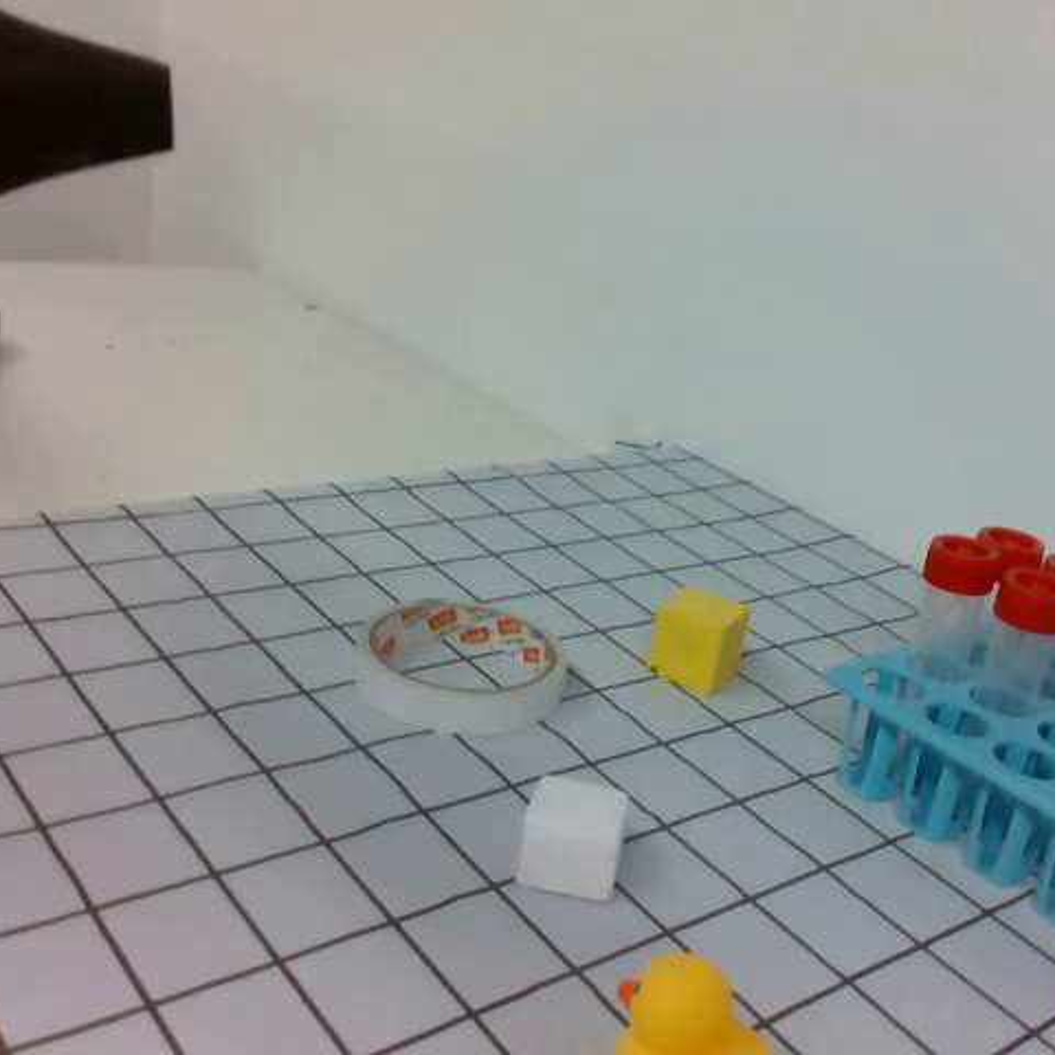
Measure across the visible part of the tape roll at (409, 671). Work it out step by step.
Physical span ≈ 8.9 cm
Edges: (359, 654), (566, 680)
Apparent span = √((566 − 359)² + (680 − 654)²) = 209 px
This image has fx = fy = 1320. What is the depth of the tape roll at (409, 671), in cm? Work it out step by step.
Depth = focal length × physical span / apparent span = 1320 × 8.9 / 209 = 56.2 cm
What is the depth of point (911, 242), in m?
0.791
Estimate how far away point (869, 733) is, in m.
0.551
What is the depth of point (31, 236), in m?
1.380
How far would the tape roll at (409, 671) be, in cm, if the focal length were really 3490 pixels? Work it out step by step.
Depth = focal length × physical span / apparent span = 3490 × 8.9 / 209 = 148.6 cm
